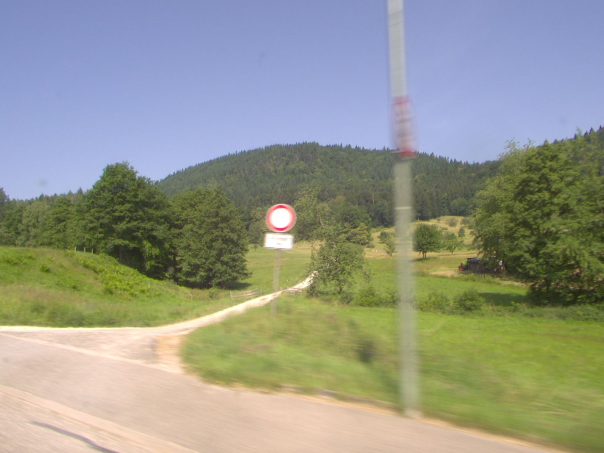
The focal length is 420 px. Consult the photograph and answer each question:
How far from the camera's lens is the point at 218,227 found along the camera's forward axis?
7349 centimetres

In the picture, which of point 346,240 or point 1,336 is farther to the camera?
point 346,240

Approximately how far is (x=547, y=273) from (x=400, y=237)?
120 ft

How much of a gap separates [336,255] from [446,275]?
36.6 metres

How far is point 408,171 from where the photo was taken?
393 cm

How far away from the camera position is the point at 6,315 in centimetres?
964

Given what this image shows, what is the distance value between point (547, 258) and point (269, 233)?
32.7m

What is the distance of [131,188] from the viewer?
67.2 metres

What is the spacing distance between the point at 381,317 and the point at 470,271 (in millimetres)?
49391

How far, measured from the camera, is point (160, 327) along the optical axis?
53.3 ft

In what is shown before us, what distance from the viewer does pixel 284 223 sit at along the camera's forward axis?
9101 mm

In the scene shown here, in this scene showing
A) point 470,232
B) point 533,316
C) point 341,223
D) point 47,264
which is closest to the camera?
point 47,264

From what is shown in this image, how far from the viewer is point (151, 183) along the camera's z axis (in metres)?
75.4

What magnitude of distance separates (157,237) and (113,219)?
9015 mm

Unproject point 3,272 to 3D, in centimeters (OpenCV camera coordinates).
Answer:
(-1775, 266, 2446)

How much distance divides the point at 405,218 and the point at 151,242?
71003mm

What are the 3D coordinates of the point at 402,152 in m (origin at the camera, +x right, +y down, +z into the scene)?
(0.93, -0.66, 3.91)

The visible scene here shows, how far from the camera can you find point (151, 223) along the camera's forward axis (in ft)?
224

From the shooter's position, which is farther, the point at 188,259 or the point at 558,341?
the point at 188,259

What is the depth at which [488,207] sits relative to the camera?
213ft

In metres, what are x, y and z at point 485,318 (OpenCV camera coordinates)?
(15.56, 7.50, 35.07)

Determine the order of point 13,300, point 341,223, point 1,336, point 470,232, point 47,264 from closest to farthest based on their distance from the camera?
point 1,336, point 13,300, point 47,264, point 341,223, point 470,232
